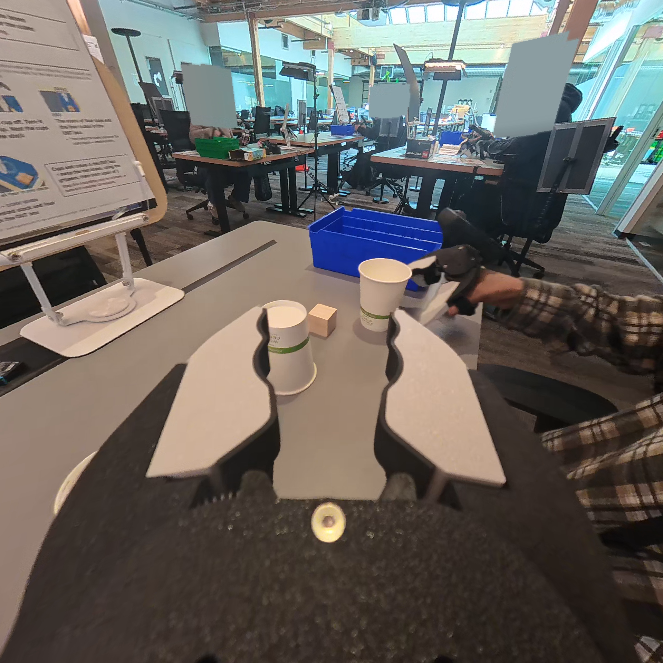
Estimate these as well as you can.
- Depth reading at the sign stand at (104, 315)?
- 0.506 m
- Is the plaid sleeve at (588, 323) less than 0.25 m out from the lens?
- nope
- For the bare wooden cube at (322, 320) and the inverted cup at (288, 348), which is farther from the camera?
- the bare wooden cube
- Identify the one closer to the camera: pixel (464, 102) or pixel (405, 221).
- pixel (405, 221)
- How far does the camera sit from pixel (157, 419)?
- 0.071 m
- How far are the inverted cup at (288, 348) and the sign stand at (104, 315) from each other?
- 0.394 m
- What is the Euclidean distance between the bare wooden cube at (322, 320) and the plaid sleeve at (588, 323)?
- 0.398 m
